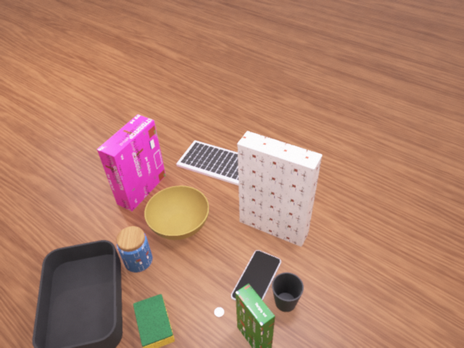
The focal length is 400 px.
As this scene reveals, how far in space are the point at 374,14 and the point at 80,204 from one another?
1.771 metres

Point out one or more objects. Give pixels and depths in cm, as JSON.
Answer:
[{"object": "bowl", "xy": [177, 212], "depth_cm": 121.5}, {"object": "bin", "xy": [80, 298], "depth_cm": 103.0}]

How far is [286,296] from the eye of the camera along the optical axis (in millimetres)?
1016

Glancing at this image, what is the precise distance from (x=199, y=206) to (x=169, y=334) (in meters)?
0.391

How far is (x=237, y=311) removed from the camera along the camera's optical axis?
89.8 centimetres

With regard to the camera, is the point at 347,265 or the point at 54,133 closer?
the point at 347,265

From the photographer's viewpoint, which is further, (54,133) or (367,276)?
(54,133)

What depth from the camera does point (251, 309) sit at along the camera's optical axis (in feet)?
2.671

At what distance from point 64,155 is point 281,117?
2.642ft

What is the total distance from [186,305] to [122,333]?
6.48 inches

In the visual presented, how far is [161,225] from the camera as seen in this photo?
1177mm

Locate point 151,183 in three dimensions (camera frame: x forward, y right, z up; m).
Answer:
(1.274, -0.254, -0.031)

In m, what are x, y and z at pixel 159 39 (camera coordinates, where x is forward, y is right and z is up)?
(2.001, -0.359, 0.669)

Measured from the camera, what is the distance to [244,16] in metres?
2.154

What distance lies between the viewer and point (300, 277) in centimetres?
105.6

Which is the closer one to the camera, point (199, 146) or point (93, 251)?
point (93, 251)

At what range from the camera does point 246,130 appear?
1.483m

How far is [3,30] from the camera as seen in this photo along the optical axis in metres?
2.129
